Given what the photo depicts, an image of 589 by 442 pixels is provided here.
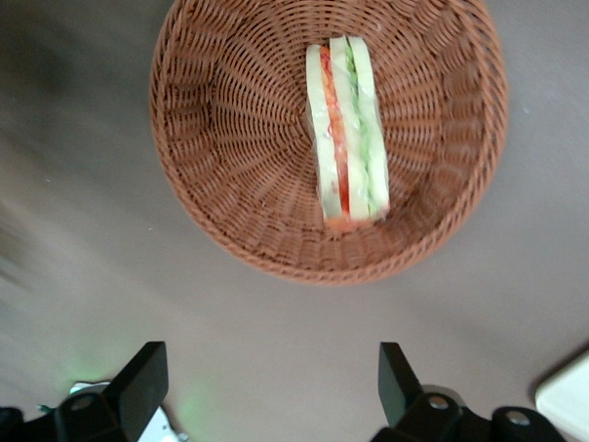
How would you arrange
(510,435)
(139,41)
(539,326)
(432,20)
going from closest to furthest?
(510,435) → (432,20) → (139,41) → (539,326)

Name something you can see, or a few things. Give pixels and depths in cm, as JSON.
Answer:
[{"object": "sandwich", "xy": [347, 135], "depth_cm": 27.0}, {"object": "basket", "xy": [233, 135], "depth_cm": 37.2}]

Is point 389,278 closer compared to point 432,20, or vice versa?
point 432,20

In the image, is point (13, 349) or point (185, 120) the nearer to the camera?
point (185, 120)

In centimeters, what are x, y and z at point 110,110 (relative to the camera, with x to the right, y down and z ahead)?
(-19.2, -11.5, 40.1)

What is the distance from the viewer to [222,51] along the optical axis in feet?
1.127

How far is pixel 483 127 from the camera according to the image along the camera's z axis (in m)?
0.286

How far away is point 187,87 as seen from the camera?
34.2 centimetres

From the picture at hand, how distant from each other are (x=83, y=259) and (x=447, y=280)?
0.450 metres

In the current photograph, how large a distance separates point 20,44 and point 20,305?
0.369 metres

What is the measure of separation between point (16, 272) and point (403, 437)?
0.611 m

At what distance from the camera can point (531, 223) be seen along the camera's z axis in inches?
14.03

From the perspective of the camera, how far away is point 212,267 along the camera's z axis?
459 mm

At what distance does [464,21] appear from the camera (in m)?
0.257

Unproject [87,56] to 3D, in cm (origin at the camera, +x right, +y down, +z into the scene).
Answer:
(-20.6, -16.4, 38.2)

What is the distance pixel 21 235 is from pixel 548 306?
64.0cm

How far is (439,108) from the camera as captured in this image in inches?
12.76

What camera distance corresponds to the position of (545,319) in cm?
39.5
